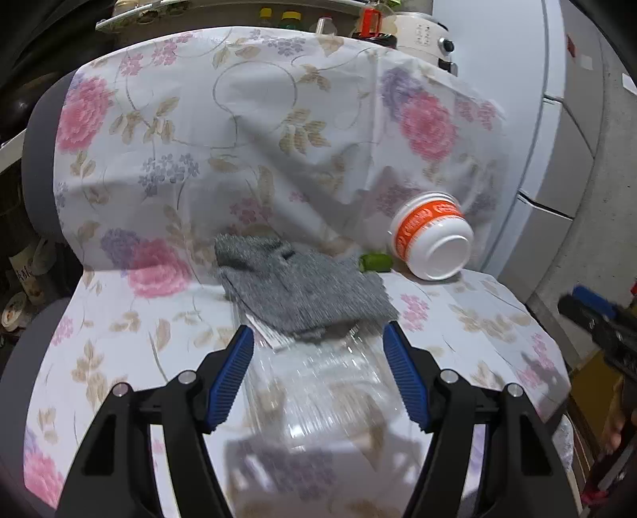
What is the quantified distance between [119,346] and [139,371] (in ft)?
0.171

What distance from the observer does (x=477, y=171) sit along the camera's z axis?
33.5cm

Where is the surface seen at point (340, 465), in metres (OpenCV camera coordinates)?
(0.018, 0.150, 0.144)

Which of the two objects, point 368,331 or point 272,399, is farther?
point 368,331

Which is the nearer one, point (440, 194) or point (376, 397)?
point (376, 397)

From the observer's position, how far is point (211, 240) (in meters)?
0.289

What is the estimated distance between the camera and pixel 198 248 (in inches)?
11.38

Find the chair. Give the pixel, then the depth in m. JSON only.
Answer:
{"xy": [478, 318], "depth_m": 0.303}

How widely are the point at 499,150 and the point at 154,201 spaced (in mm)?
556

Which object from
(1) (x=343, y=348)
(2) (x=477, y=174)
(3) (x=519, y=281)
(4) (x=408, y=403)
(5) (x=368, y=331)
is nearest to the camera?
(4) (x=408, y=403)

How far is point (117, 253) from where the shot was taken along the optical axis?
0.268 metres

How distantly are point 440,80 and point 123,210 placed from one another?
0.500 m

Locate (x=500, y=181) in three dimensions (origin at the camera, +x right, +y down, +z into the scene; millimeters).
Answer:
(347, -166, 348)

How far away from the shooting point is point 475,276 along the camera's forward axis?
39.1 cm

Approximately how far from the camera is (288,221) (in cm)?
31.7

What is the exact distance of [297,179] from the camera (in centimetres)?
28.4

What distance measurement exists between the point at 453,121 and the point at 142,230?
0.485 metres

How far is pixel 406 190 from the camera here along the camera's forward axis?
33.0 centimetres
